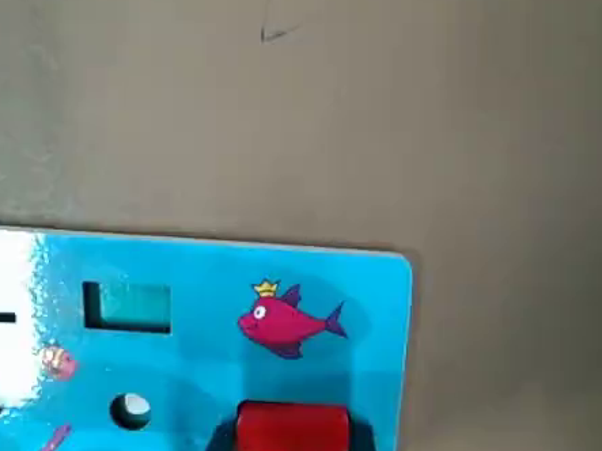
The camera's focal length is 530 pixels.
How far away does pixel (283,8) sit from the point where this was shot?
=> Its depth is about 0.141 m.
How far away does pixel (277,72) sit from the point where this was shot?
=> Its depth is about 0.143 m.
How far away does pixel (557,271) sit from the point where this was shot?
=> Its depth is about 0.147 m.
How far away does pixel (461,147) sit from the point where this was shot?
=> Its depth is about 0.143 m.
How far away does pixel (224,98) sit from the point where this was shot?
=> Its depth is about 0.144 m.
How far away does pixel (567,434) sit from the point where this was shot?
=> Its depth is about 0.155 m.
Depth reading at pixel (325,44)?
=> Estimated at 0.141 m.
